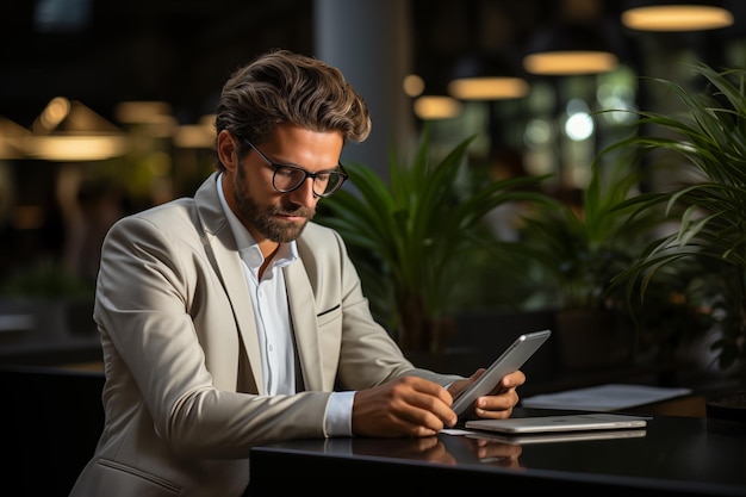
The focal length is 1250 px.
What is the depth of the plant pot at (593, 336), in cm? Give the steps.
Edges: (556, 340), (632, 340)
Real size ≈ 26.4 cm
Size in pixels = 632 - 556 = 76 px
Distance = focal length · real size / size in pixels = 1250 · 26.4 / 76 = 434.2 cm
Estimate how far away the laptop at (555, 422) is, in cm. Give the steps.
Edges: (465, 428), (646, 419)
Real size ≈ 32.4 cm
Size in pixels = √((646 - 465)² + (428 - 419)²) = 181 px
Distance = focal length · real size / size in pixels = 1250 · 32.4 / 181 = 223.8 cm
